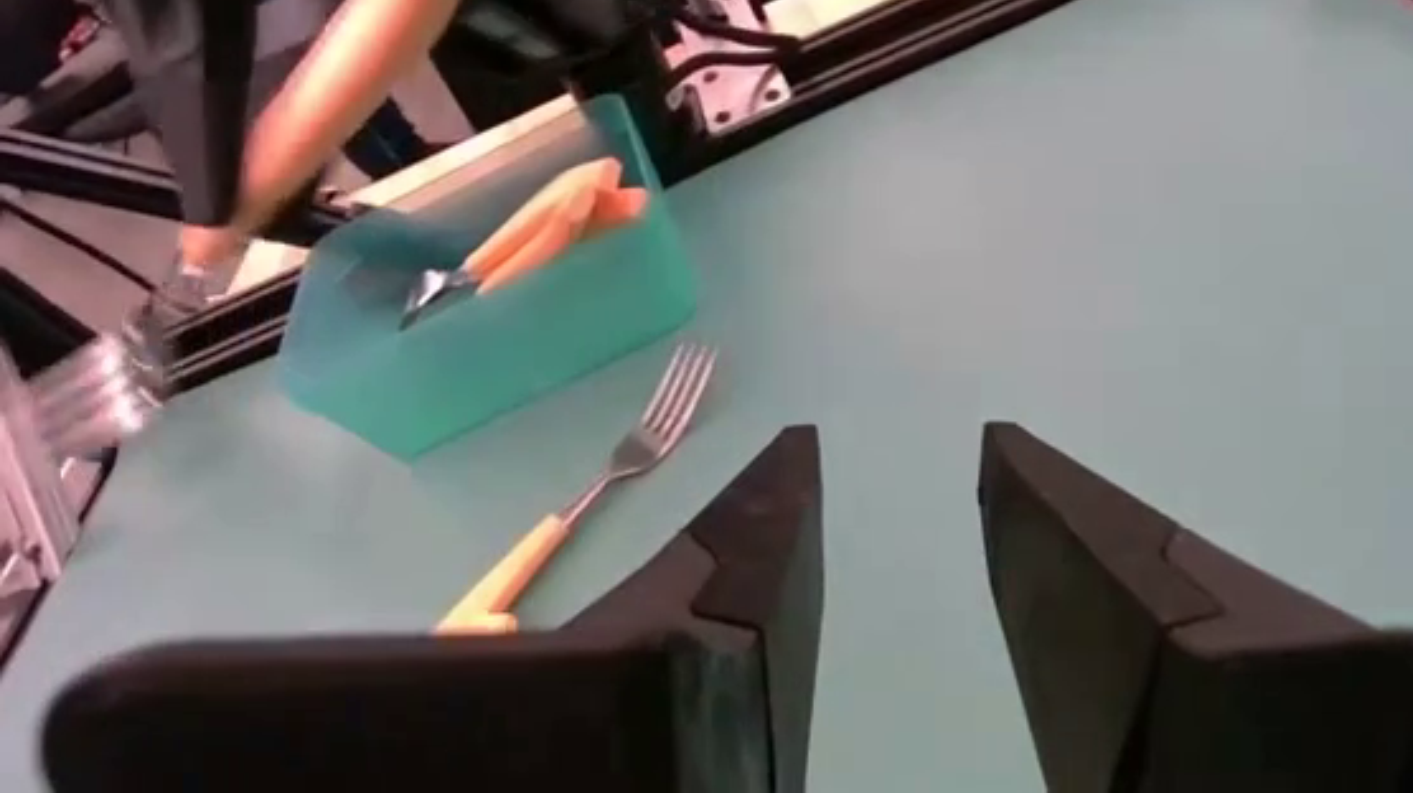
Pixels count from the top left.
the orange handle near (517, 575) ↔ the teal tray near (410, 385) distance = 4.7 in
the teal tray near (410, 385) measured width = 7.4 in
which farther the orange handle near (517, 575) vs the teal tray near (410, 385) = the teal tray
